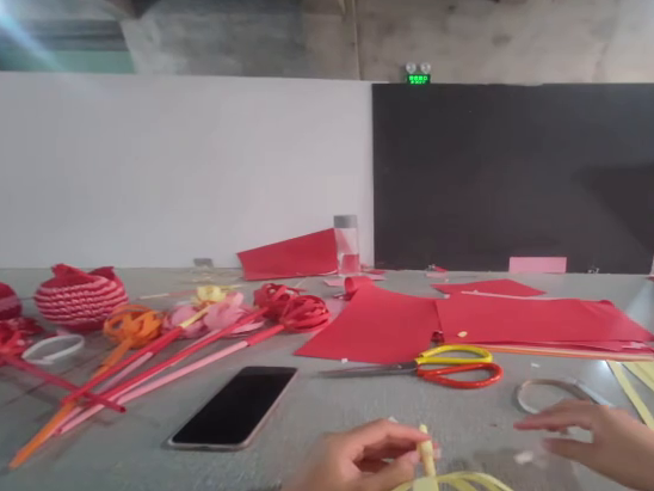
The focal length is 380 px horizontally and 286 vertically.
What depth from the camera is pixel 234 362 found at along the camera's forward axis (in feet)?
1.74

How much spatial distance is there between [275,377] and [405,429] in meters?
0.27

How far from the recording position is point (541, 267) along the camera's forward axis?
3.091 feet

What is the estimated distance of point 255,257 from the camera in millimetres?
1141

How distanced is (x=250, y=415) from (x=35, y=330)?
1.732 ft

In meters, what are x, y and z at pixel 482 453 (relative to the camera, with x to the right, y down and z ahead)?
(0.138, 0.254, 0.293)

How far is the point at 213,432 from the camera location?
38.3 centimetres

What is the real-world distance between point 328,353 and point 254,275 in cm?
59.2

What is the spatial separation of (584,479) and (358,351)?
1.132 ft

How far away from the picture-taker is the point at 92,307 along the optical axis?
713mm

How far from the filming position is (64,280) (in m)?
0.73

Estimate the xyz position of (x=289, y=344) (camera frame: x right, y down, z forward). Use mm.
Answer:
(-58, 200, 590)

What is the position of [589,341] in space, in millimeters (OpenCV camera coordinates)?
(389, 184, 479)

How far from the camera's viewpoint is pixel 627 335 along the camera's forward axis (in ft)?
1.57

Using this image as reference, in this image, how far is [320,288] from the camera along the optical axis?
2.924ft

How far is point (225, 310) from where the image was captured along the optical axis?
64.3cm
